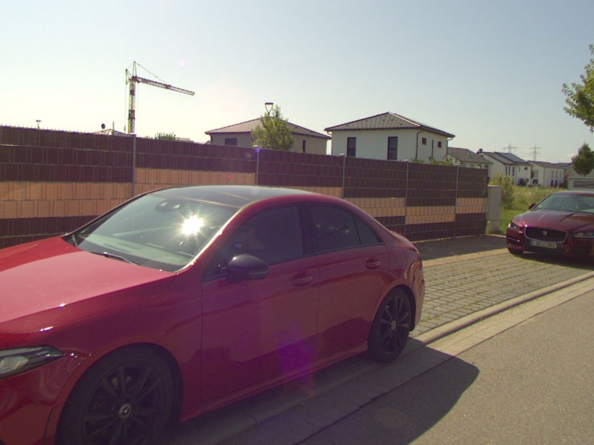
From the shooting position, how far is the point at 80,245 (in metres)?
3.51

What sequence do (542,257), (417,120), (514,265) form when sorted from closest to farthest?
(514,265)
(542,257)
(417,120)

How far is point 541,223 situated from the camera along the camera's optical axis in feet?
38.8

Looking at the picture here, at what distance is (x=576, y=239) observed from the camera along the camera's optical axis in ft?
37.7

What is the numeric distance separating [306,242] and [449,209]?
11.2 metres

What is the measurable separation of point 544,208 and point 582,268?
1.97 m

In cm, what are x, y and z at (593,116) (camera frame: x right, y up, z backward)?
(852, 301, -1698)

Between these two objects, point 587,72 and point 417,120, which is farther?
point 417,120

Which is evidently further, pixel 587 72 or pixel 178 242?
pixel 587 72

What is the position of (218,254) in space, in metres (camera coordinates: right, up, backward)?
(-0.70, -0.27, -4.69)

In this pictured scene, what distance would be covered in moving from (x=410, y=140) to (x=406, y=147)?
2.45ft

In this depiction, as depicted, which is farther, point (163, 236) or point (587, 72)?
point (587, 72)

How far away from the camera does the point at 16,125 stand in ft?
18.4

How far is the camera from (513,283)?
28.8 ft

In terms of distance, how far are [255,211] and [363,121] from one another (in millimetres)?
53923

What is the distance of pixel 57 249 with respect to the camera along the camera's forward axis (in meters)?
3.39

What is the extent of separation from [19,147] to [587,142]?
6746 centimetres

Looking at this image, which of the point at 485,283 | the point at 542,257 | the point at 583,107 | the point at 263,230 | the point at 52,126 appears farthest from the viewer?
the point at 583,107

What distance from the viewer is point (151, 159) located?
7.18 m

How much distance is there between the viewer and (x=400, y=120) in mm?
54829

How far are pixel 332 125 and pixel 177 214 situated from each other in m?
53.9

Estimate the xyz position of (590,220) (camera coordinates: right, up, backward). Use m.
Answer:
(5.74, 0.07, -11.71)

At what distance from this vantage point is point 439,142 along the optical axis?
58872 mm
